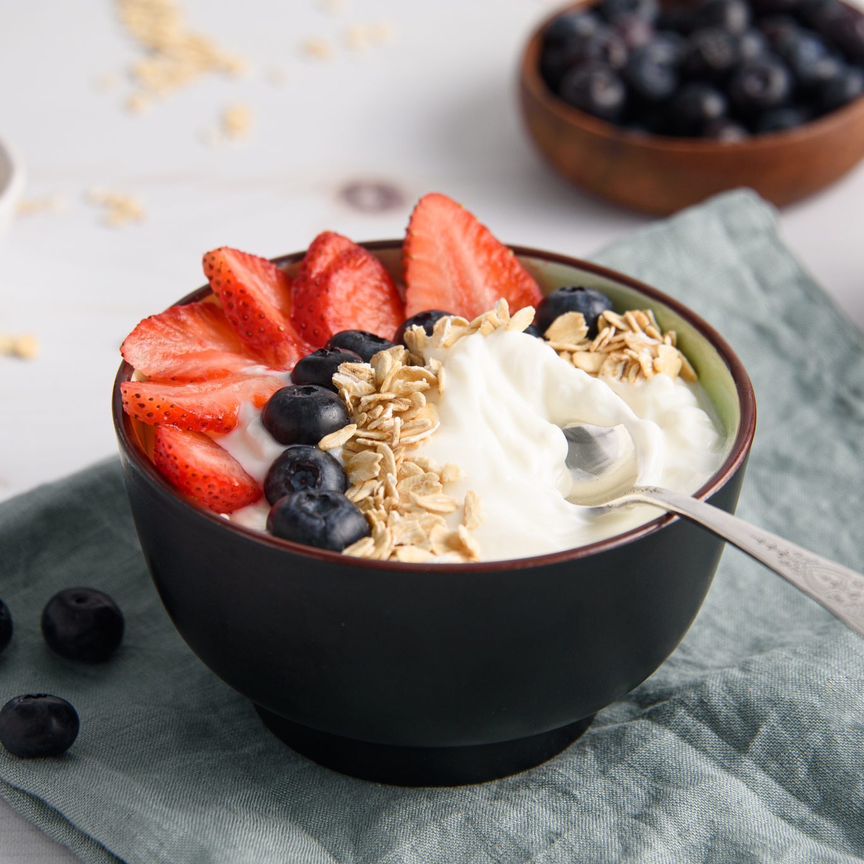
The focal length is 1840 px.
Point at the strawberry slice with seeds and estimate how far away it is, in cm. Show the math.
Location: (198, 400)
Endpoints: (124, 407), (284, 384)
Size in the image = √((284 - 124)² + (407 - 384)²) = 162 px
True size ≈ 3.3 cm
Distance = focal length · true size / size in the image = 1840 · 3.3 / 162 = 37.5 cm
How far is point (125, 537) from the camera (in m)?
0.449
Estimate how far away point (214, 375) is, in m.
0.391
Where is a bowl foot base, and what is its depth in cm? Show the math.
Location: (420, 757)
Endpoints: (268, 728), (579, 736)
Size in the image = √((579 - 268)² + (736 - 728)²) = 311 px
True size ≈ 6.4 cm
Distance = focal length · true size / size in the image = 1840 · 6.4 / 311 = 37.9 cm
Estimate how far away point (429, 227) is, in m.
0.425
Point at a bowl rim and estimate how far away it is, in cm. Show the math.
Location: (470, 567)
Endpoints: (141, 472), (755, 411)
Size in the image = √((755 - 141)² + (472 - 411)²) = 617 px
True size ≈ 11.9 cm
Distance = focal length · true size / size in the image = 1840 · 11.9 / 617 = 35.5 cm
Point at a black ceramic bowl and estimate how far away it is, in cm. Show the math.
Location: (441, 620)
Endpoints: (204, 659), (718, 543)
Size in the image = √((718 - 204)² + (659 - 543)²) = 527 px
True size ≈ 10.0 cm
Distance = focal length · true size / size in the image = 1840 · 10.0 / 527 = 34.9 cm
